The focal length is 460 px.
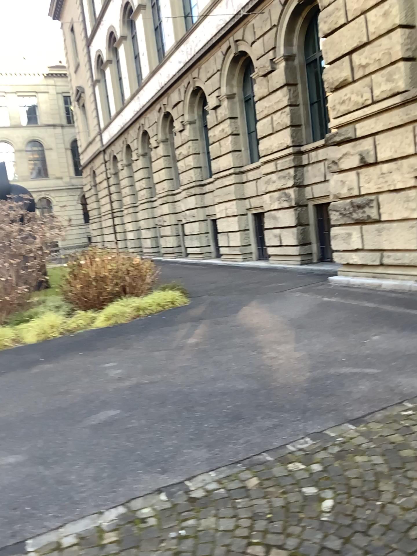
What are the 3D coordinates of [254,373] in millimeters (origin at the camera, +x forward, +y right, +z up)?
(4660, 475, -1036)

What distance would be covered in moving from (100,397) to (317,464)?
247 centimetres

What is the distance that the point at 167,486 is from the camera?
282 cm

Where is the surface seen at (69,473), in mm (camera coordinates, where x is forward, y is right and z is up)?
(3104, -937, -1368)

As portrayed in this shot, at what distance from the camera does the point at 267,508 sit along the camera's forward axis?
249 cm

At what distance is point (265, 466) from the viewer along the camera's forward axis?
2920mm

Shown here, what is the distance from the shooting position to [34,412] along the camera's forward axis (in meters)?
4.43

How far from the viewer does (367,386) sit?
156 inches

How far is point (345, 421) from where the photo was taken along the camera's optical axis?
339 cm

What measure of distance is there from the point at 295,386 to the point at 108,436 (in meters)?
1.70

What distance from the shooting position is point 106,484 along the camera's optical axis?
115 inches

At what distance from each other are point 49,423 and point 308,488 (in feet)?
8.12

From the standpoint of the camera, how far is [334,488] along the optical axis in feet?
8.50

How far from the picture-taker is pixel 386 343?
16.4ft

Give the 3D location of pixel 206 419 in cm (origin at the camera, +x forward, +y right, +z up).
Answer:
(375, -1, -121)
